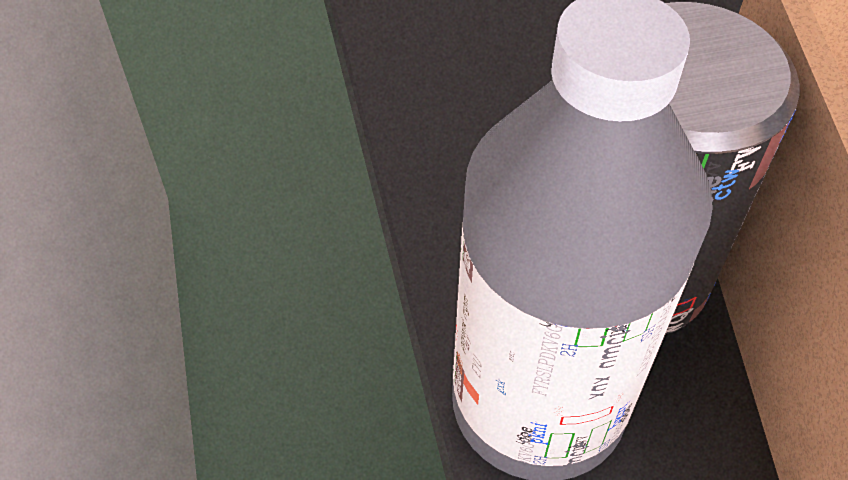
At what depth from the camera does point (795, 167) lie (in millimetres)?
326

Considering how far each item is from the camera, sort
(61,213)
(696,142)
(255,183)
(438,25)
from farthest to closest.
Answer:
(255,183)
(61,213)
(438,25)
(696,142)

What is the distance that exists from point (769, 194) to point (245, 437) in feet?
2.559

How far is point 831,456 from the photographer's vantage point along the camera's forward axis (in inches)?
12.34

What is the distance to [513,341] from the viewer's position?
0.926 ft

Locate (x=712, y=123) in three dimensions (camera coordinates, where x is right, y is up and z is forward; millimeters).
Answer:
(87, 35, 294)

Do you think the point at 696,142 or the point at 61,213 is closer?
the point at 696,142

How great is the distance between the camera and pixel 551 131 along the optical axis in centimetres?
23.8

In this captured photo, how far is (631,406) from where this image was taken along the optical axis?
33.1 centimetres

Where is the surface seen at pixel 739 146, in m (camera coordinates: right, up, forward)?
(0.095, 0.028, 0.293)

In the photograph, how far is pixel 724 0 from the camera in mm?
506

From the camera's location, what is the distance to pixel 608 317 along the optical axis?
260 millimetres

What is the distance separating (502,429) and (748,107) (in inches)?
5.20

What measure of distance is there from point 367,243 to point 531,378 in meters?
0.884

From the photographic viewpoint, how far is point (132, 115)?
1.031 meters

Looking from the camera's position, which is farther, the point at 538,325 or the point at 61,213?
the point at 61,213

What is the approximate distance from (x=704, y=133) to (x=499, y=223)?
8.0 cm
